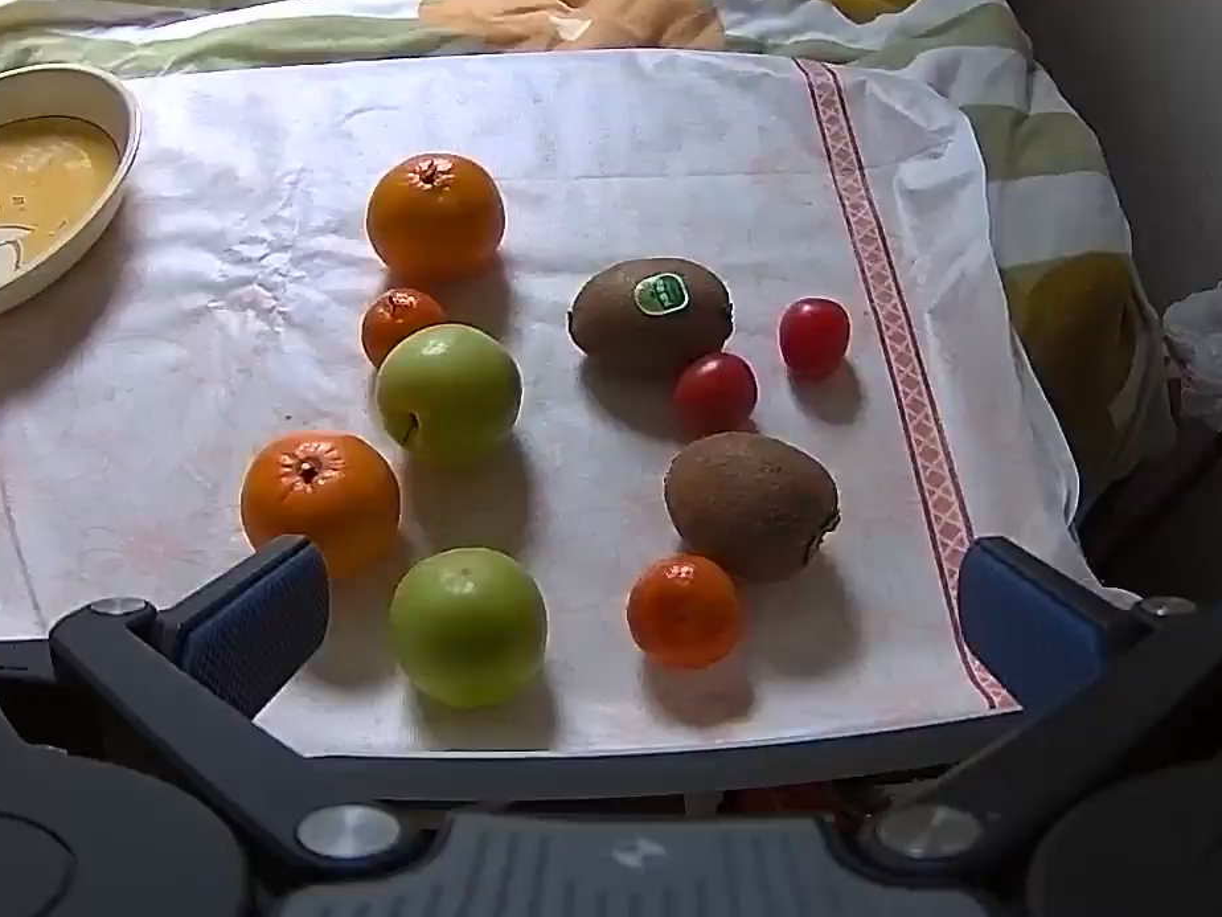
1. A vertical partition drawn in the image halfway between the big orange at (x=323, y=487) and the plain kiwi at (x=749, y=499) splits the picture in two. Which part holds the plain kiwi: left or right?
right
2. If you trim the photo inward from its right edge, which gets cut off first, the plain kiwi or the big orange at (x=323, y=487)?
the plain kiwi
